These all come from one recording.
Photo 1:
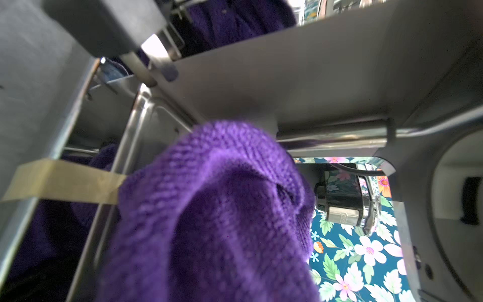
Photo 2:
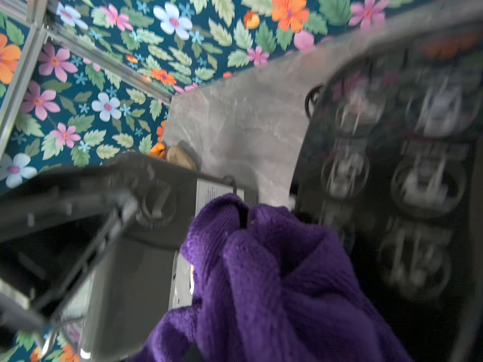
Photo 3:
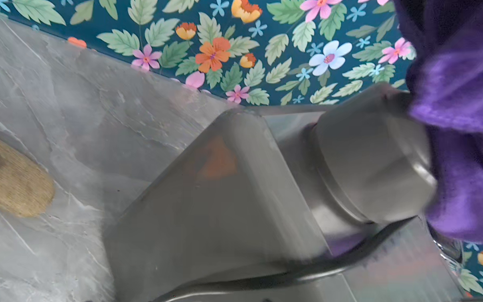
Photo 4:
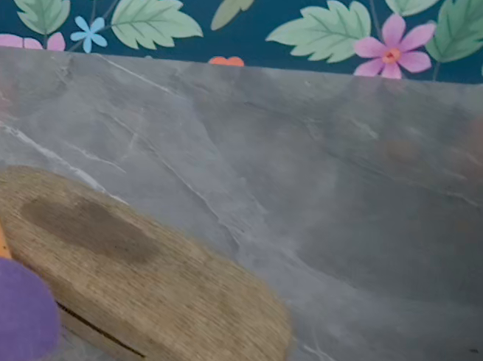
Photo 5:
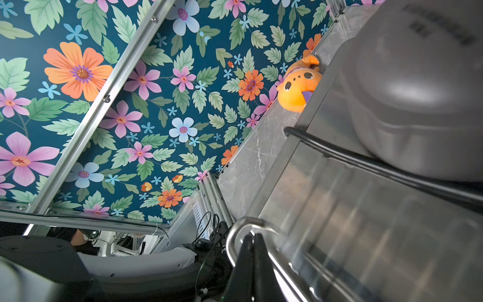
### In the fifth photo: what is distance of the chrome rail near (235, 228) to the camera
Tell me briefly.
Around 9.4 centimetres.

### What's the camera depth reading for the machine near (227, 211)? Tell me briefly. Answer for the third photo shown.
Roughly 16.4 centimetres from the viewpoint.

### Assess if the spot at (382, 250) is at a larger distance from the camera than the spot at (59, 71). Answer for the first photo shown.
Yes

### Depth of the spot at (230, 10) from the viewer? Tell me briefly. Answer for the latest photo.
46.1 centimetres, roughly.

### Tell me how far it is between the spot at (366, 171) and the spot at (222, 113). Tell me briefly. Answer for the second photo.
That's roughly 52.4 centimetres.

